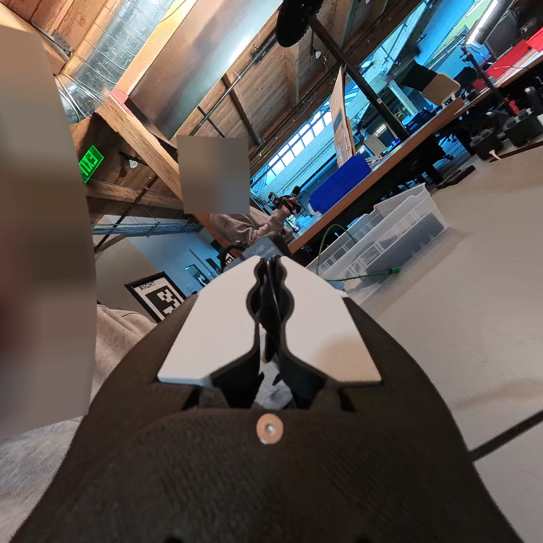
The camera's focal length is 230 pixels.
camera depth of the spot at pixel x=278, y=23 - 1.38 m
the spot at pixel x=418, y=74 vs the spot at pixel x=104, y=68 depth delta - 0.49 m
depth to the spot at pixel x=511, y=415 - 0.16 m
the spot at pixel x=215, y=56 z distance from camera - 2.04 m
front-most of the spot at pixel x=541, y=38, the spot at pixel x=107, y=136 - the spot at pixel x=541, y=38
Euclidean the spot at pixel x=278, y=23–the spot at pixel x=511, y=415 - 2.01 m
